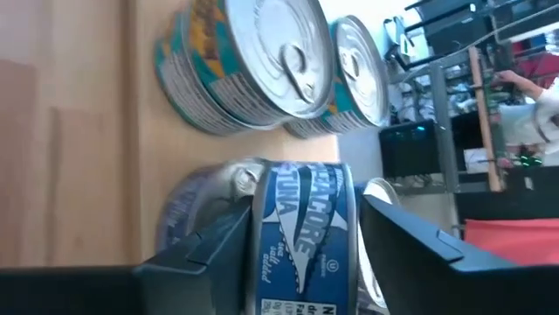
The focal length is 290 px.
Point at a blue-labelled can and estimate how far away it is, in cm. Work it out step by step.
Position in the image: (301, 283)
Edges: (252, 237), (357, 241)
Size in the image = sqrt((357 - 252)**2 + (241 - 237)**2) = 105 px
True size ~ 3.2 cm
Depth = focal length * true size / size in the image = 290 * 3.2 / 105 = 8.8 cm
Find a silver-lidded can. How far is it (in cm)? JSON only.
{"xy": [260, 52], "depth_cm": 12.5}
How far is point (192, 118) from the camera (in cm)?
16.1
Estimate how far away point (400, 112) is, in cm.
306.1
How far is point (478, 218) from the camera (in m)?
4.11
